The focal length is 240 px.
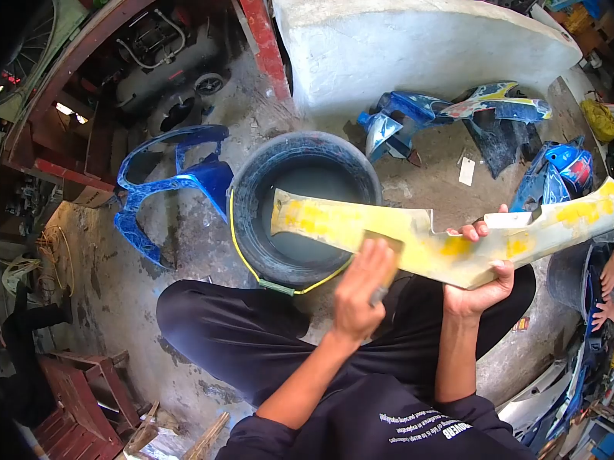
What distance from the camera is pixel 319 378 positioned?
31.7 centimetres

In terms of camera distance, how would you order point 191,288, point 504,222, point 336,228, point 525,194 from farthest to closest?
1. point 525,194
2. point 336,228
3. point 191,288
4. point 504,222

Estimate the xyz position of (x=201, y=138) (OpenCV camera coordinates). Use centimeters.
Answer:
(-29.2, -25.0, 56.9)

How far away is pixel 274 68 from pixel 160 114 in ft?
1.95

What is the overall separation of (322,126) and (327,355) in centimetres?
63.5

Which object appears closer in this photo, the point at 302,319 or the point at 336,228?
the point at 336,228

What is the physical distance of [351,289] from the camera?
1.043 feet

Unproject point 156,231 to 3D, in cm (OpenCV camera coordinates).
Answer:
(-60.1, 0.1, 80.1)

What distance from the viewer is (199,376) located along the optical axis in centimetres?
72.7

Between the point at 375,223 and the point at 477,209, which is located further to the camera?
the point at 477,209

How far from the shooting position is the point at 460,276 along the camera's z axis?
10.12 inches

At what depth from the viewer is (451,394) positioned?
0.27 metres

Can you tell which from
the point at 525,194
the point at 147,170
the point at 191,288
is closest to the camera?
the point at 191,288

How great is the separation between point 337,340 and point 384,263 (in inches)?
5.39

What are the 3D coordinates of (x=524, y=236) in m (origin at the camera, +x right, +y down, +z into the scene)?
(0.272, 0.005, 0.202)

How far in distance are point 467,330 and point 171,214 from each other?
37.17 inches

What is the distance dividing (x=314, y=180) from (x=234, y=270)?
39.0 centimetres

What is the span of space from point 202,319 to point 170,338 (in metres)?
0.07

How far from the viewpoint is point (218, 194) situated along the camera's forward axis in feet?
1.80

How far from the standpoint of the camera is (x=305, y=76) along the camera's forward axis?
453 mm

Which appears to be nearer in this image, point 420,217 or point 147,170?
point 420,217

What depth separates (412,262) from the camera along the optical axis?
303 millimetres

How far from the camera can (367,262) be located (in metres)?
0.33
